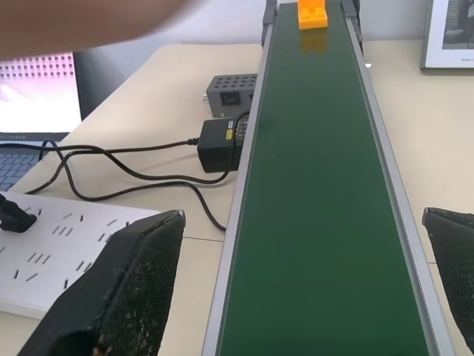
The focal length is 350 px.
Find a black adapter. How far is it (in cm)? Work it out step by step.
Pixel: (221, 139)
Edge pixels: (221, 118), (223, 172)
Size in pixels = sqrt((223 - 221)**2 + (172 - 118)**2) = 54 px
Real size ~ 5.5 cm
Distance = focal length * real size / size in pixels = 350 * 5.5 / 54 = 35.6 cm
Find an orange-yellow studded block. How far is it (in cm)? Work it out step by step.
Pixel: (312, 14)
Edge pixels: (298, 2), (325, 1)
Size in pixels = sqrt((325 - 298)**2 + (2 - 1)**2) = 27 px
Real size ~ 3.0 cm
Distance = focal length * real size / size in pixels = 350 * 3.0 / 27 = 38.9 cm
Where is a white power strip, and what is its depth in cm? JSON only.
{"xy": [37, 262], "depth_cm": 24.4}
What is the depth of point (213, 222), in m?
0.28
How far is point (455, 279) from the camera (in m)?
0.09
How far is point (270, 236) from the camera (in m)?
0.18
